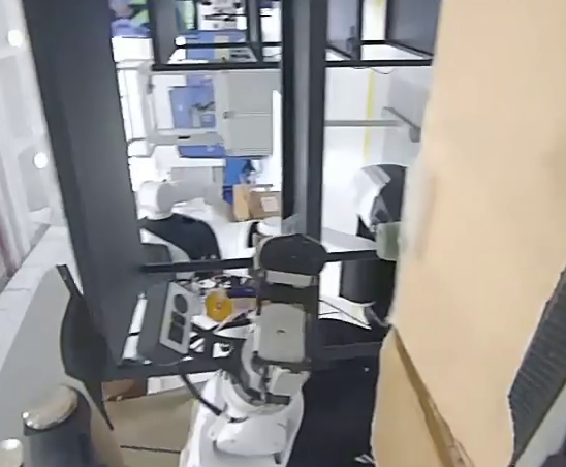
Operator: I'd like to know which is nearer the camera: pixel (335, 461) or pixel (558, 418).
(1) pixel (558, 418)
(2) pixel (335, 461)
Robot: (1) pixel (558, 418)
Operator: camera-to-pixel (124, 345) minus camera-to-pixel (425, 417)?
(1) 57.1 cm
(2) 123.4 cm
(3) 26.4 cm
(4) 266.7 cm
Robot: (1) 57.1 cm
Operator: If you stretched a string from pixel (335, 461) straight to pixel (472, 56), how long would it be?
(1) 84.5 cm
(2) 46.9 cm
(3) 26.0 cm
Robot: (1) 84.5 cm
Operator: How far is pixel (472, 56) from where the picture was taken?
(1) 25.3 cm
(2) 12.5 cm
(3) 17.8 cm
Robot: (3) 17.8 cm
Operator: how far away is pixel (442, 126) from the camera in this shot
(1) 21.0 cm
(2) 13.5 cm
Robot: (1) 21.0 cm
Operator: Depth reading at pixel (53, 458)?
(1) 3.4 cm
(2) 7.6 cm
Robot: (2) 7.6 cm
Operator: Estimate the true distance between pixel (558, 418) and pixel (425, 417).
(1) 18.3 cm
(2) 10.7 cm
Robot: (1) 18.3 cm
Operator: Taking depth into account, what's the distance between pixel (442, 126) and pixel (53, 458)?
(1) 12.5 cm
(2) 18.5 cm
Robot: (2) 18.5 cm
